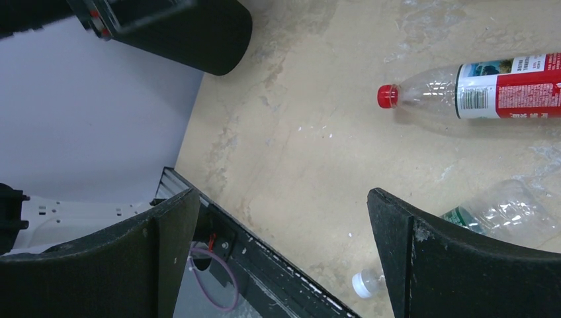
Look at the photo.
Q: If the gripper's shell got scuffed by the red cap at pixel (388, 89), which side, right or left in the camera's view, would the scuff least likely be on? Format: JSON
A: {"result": "left"}
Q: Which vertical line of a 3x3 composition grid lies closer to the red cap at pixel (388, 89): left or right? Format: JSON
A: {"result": "right"}
